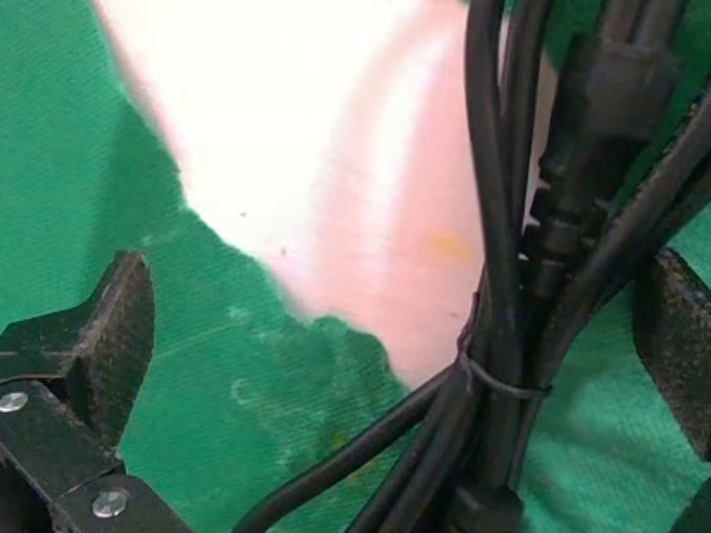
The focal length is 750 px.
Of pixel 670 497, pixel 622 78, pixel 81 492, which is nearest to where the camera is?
pixel 81 492

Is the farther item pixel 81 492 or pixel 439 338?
pixel 439 338

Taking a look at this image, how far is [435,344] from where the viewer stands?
0.597 ft

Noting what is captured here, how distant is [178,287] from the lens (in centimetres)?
19.6

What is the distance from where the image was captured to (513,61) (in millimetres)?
140

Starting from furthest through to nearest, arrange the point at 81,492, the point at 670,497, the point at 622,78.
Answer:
1. the point at 670,497
2. the point at 622,78
3. the point at 81,492

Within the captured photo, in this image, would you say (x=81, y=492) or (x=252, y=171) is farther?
(x=252, y=171)

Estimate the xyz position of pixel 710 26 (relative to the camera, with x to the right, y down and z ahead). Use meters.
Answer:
(0.068, -0.046, 0.142)

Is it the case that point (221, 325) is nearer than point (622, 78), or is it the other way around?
point (622, 78)

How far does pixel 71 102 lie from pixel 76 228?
34 millimetres

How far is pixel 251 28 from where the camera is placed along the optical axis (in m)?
0.169

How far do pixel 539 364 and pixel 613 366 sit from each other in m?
0.031

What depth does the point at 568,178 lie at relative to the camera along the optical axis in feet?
0.454

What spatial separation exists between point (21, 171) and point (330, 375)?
3.89 inches

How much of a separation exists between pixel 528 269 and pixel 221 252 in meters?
0.080

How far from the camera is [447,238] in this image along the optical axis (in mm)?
173

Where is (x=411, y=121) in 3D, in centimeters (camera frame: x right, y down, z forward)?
(1.2, -3.2, 16.6)

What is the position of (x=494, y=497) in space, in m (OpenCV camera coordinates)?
(0.028, 0.047, 0.156)

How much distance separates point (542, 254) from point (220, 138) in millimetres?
82

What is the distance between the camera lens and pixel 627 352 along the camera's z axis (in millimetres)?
169

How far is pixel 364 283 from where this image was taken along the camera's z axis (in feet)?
0.598

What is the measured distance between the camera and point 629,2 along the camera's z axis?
0.418 ft
